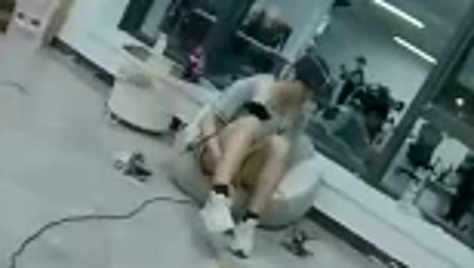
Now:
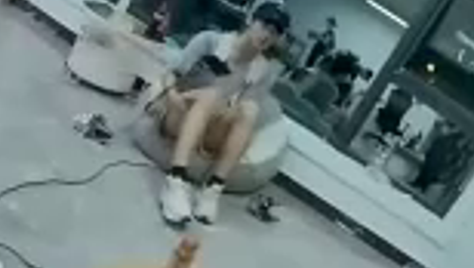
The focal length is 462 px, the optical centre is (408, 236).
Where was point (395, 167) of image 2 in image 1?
[427, 201]
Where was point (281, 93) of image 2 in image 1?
[314, 132]
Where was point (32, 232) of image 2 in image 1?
[74, 263]
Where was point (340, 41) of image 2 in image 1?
[369, 78]
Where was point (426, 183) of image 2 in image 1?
[458, 216]
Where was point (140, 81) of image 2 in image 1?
[176, 121]
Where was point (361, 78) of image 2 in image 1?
[392, 113]
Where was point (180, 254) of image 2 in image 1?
out of view
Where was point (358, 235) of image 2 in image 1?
out of view
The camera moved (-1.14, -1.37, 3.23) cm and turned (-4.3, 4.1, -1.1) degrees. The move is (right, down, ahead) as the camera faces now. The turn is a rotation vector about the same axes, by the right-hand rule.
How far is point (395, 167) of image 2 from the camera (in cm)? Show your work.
Match in image 1: (427, 201)
Lens distortion: small
With the camera's turn undone = (427, 201) rotated by (4.3, -4.1, 1.1) degrees = (395, 166)
Shift in y = 166 − 167 = -1 px, too small to triangulate
Estimated depth ≈ 339.4 cm
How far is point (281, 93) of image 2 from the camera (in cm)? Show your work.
Match in image 1: (314, 132)
Lens distortion: too large to triangulate
Estimated depth ≈ 333.2 cm
